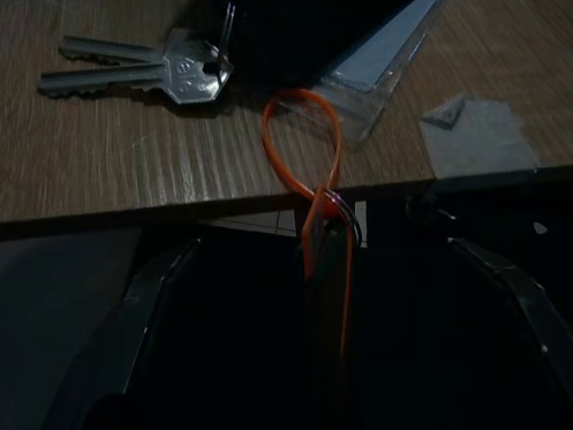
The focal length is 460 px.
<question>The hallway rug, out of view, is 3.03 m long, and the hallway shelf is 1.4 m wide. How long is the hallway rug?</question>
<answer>The hallway rug is 3.03 m long.</answer>
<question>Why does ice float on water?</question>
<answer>Ice floats because it is less dense than liquid water.</answer>
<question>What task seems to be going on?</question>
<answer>Handling an orange cord loop</answer>
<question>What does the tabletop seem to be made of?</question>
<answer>It seems to be made of wood or a wood-look laminate.</answer>
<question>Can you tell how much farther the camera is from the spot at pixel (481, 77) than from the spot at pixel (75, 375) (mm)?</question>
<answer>~105 mm</answer>
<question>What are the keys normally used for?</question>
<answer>Opening locks</answer>
